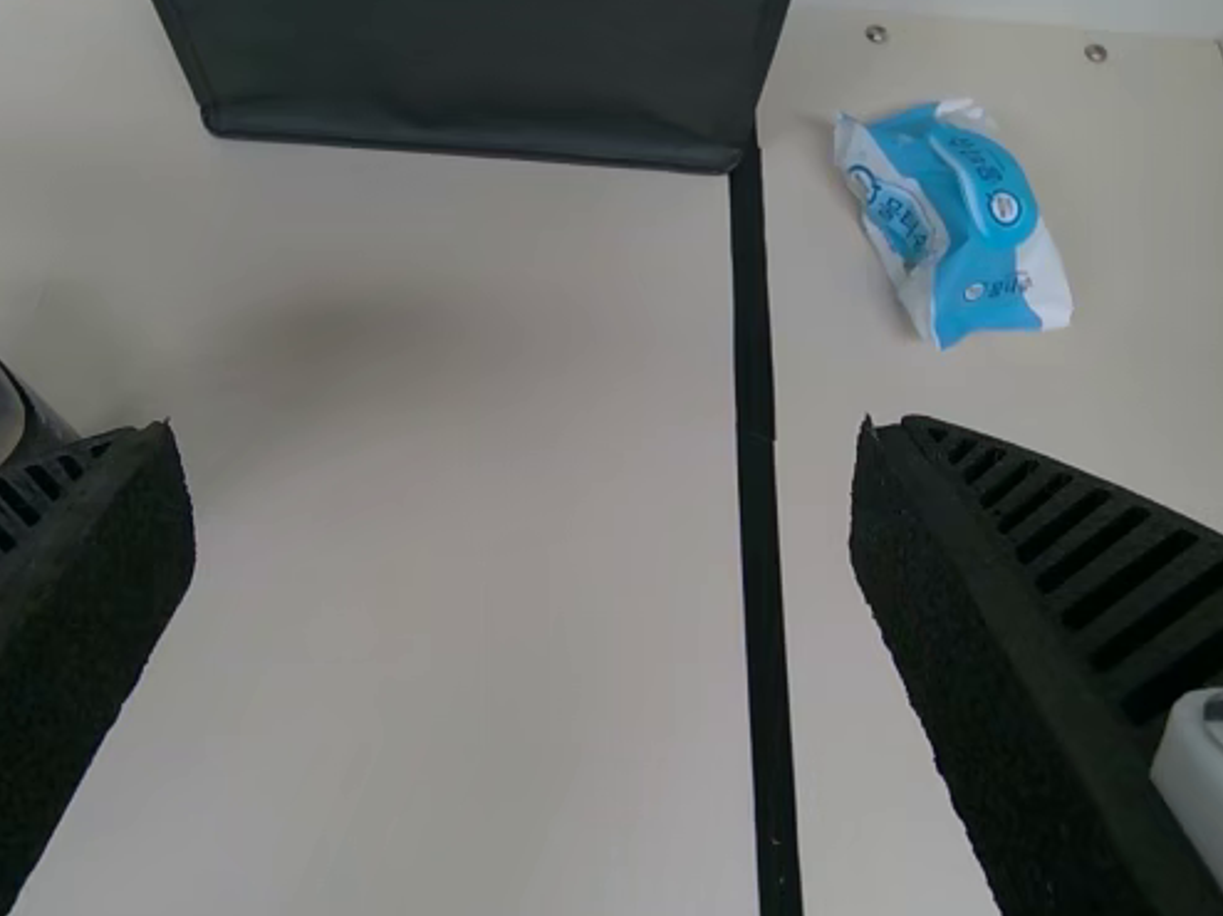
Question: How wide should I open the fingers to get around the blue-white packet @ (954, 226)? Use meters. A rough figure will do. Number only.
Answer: 0.08

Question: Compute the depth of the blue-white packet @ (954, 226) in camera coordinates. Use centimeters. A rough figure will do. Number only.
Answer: 46

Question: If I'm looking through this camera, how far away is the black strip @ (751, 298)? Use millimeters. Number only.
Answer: 505

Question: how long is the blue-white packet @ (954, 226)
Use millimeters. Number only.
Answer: 126

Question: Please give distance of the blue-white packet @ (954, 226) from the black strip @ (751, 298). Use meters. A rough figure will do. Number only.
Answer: 0.10

